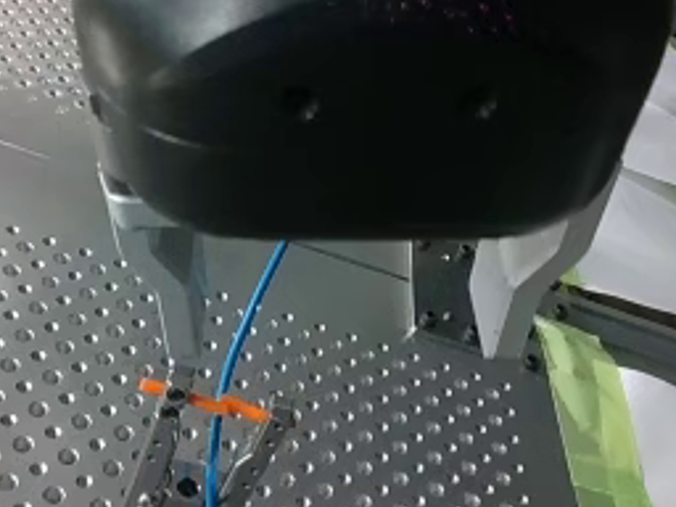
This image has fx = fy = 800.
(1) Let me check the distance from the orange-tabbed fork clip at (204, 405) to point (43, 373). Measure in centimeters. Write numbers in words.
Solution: twenty-one centimetres
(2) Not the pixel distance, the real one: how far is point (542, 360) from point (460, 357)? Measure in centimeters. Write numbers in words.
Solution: six centimetres
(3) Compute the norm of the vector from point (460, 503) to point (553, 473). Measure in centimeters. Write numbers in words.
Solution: seven centimetres
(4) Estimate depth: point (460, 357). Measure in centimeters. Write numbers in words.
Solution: forty-nine centimetres
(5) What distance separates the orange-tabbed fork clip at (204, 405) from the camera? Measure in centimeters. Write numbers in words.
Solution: nineteen centimetres
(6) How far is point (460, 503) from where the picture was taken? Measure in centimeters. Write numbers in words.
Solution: forty-one centimetres
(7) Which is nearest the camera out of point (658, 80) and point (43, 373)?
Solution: point (43, 373)
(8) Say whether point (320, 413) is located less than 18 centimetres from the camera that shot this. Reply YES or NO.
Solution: NO
